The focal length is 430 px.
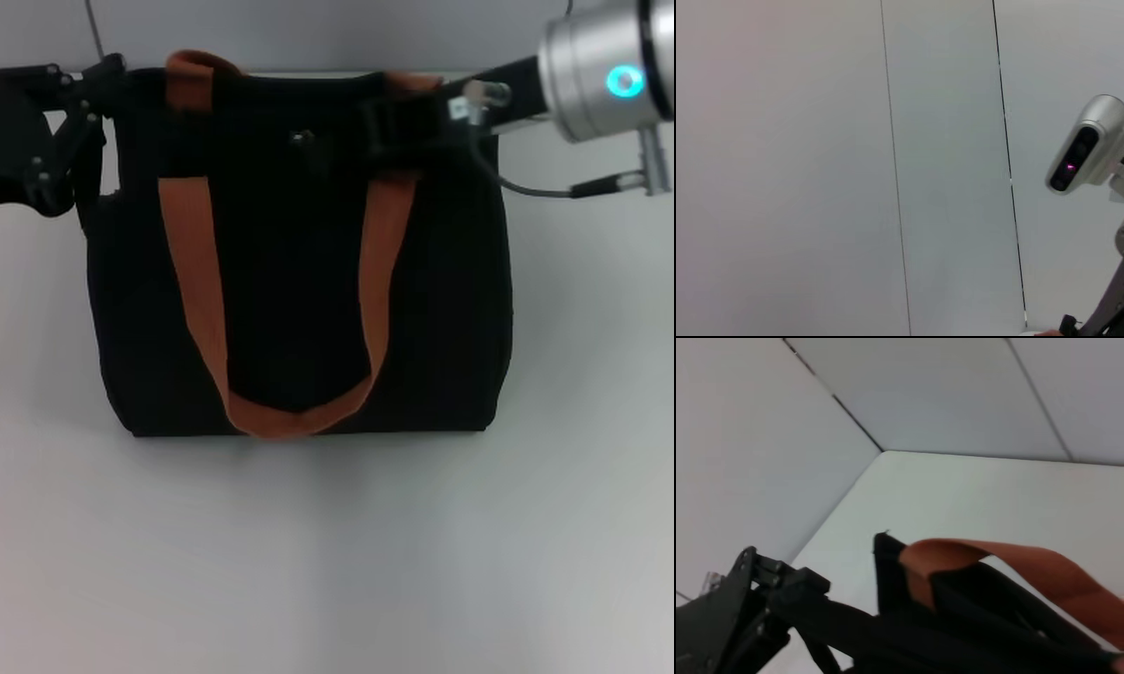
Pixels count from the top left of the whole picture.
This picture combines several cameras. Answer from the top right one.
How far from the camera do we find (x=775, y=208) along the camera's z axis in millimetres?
505

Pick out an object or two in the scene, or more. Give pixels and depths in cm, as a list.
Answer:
- pale panelled wall [815,169]: 55.4 cm

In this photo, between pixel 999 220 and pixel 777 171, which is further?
pixel 999 220

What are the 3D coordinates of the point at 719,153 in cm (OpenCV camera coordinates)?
(-18.9, -1.7, 46.2)

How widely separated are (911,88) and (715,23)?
32.8 centimetres

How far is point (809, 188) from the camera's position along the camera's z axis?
544 mm

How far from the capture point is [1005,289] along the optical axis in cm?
87.6

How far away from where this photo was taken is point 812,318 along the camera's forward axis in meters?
0.53

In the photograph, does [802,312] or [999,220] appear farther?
[999,220]

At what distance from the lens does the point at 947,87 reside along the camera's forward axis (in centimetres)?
78.8

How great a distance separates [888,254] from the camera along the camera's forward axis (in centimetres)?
63.8

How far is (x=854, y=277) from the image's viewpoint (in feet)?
1.92

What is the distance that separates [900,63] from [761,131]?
0.29m

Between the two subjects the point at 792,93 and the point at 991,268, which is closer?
the point at 792,93

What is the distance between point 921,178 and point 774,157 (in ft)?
0.92

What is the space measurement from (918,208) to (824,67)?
273mm

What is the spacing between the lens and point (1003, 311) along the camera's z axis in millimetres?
862

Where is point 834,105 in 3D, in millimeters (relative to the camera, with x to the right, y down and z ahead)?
(-84, -88, 586)
